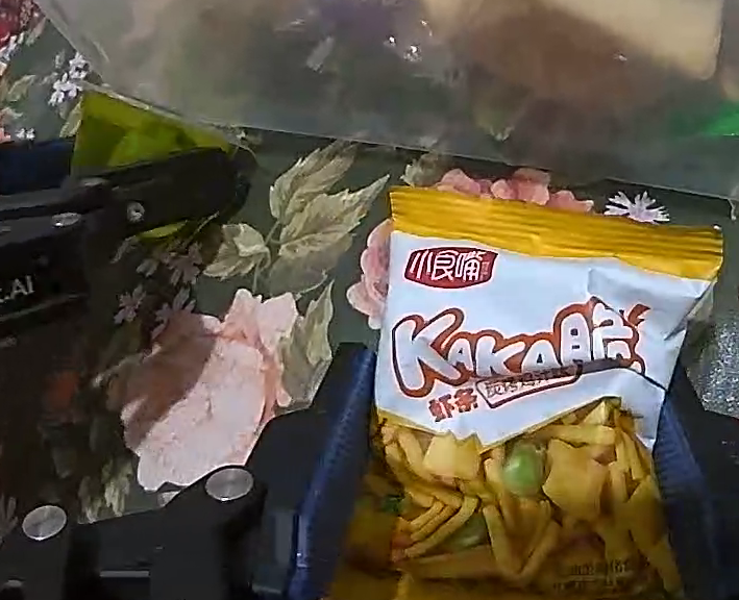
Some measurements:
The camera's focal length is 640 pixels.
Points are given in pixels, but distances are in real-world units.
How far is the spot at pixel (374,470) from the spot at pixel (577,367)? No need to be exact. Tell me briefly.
Approximately 39 mm.

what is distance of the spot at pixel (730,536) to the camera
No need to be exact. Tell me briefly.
66 mm from the camera.

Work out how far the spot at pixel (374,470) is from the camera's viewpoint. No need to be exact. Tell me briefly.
I'd estimate 110 mm.

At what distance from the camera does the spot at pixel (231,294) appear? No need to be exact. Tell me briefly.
The camera is 167 mm from the spot at pixel (231,294).

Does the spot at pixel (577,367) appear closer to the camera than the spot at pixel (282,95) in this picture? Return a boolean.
true

